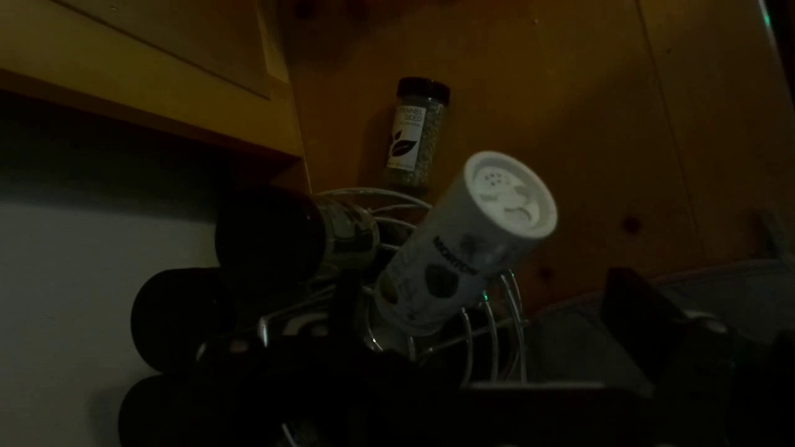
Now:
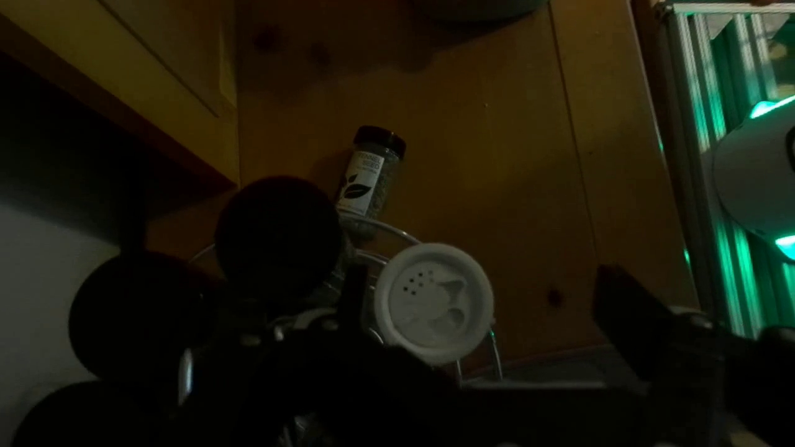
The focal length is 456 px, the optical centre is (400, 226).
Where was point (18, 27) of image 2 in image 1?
[62, 88]
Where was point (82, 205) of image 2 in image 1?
[184, 198]
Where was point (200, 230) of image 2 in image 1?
hidden
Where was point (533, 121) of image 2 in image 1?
[594, 28]
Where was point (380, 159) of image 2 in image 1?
[421, 110]
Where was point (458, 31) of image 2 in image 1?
out of view
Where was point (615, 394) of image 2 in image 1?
on the gripper
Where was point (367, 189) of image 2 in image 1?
[413, 143]
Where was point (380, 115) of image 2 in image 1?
[423, 60]
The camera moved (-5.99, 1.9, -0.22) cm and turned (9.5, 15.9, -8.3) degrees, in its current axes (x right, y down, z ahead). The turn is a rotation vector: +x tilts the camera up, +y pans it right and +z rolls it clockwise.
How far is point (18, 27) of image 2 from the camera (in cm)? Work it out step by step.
Same point in image 1: (62, 88)
Lens distortion: small
Corrected for the turn = (62, 88) rotated by (-9.5, -15.9, 8.3) degrees = (-136, 71)
Parallax in x = -136 − 18 = -154 px
Pixels from centre = -136 − 400 = -536 px
Depth = (focal length × move right − pixels from centre × move ahead) ÷ parallax = (456 × (-5.99) − (-536) × (-0.22)) ÷ (-154) = (-2731.44 − 117.92) ÷ (-154) = -2849.36 ÷ (-154) = 18.5 cm
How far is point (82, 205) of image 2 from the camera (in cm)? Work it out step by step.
Same point in image 1: (184, 198)
Lens distortion: small
Corrected for the turn = (184, 198) rotated by (-9.5, -15.9, 8.3) degrees = (4, 228)
Parallax in x = 4 − 82 = -78 px
Pixels from centre = 4 − 400 = -396 px
Depth = (focal length × move right − pixels from centre × move ahead) ÷ parallax = (456 × (-5.99) − (-396) × (-0.22)) ÷ (-78) = (-2731.44 − 87.12) ÷ (-78) = -2818.56 ÷ (-78) = 36.1 cm
